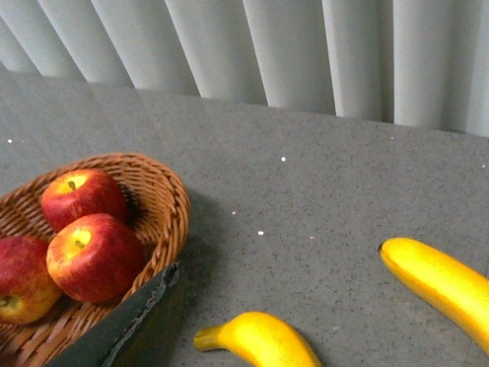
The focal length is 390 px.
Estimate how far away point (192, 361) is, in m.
0.307
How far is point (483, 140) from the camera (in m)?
0.439
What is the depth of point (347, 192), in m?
0.416
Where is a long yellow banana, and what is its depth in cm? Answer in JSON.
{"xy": [257, 337], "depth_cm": 27.3}
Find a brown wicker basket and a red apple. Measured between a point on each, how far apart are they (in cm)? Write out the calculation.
Brown wicker basket: at (17, 349), depth ≈ 33.4 cm
Red apple: at (21, 291), depth ≈ 31.7 cm
Gap across the image ≈ 5.7 cm
Depth gap = 33.4 - 31.7 = 1.7 cm
Distance = √(gap across the image² + depth gap²) = √(5.7² + 1.7²) = 5.9 cm
